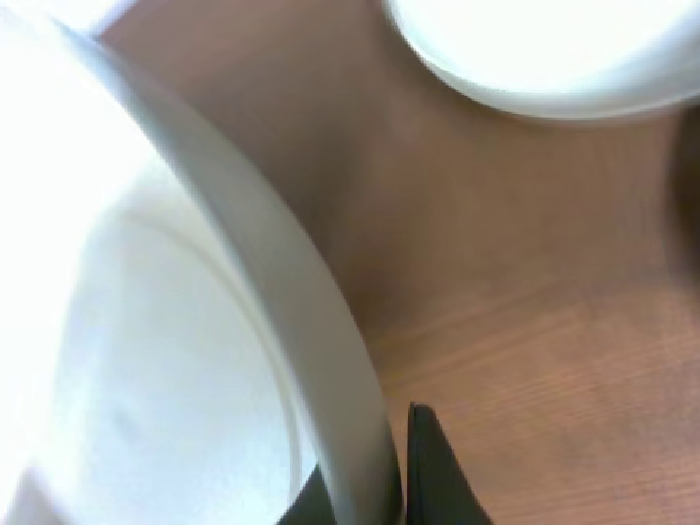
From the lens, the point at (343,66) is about 302 mm away.
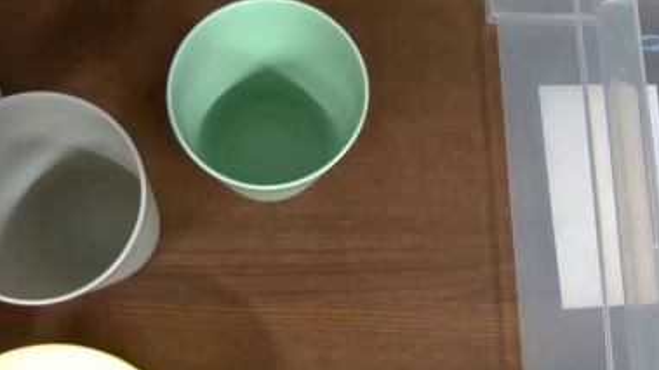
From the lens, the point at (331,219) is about 299 mm away.
